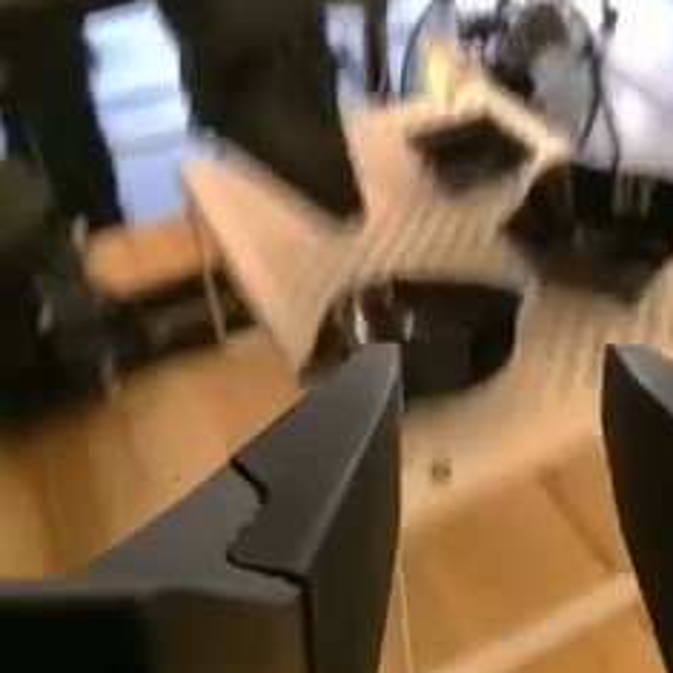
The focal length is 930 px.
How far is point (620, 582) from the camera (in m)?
0.510
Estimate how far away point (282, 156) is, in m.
0.405
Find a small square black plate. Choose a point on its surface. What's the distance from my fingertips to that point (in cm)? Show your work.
Where the fingertips would meet: pixel (515, 376), depth ~ 10.9 cm
Small square black plate: pixel (471, 150), depth ~ 59.7 cm
Ahead = object depth - fingertip depth = 59.7 - 10.9 = 48.8 cm
Right of the fingertips ~ 1.9 cm
Down from the fingertips ~ -6.2 cm
Total distance = sqrt(ahead**2 + right**2 + down**2) = sqrt(48.8**2 + 1.9**2 + (-6.2)**2) = 49.2 cm
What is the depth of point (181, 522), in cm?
6.5
